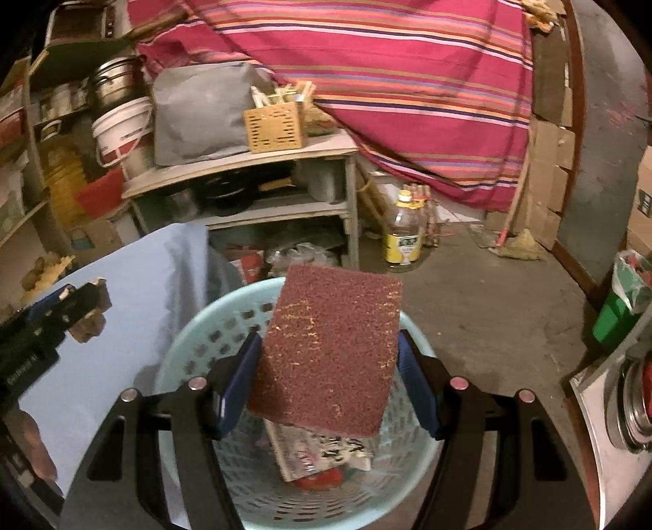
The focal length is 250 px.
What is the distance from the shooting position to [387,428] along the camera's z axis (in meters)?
0.238

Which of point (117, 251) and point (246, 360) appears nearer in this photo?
point (246, 360)

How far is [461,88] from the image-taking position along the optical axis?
2.405 ft

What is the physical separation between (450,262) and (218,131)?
1.063 meters

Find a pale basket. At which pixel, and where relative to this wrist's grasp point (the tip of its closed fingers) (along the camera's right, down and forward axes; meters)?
[196,338], offset (-0.135, 0.036, 0.094)

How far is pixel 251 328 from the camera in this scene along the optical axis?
0.283 metres

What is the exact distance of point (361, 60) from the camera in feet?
2.247

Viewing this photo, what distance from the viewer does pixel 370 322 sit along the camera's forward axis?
115 millimetres

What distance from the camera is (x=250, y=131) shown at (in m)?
0.592

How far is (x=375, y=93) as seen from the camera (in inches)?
30.24

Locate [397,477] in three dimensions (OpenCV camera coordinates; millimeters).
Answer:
(52, 154, 131)

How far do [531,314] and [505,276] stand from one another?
24.2cm

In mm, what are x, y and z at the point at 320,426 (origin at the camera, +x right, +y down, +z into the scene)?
(-3, 65, 88)

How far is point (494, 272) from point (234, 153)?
3.796 ft

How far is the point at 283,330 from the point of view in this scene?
0.114 metres

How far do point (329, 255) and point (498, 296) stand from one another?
73.0 centimetres
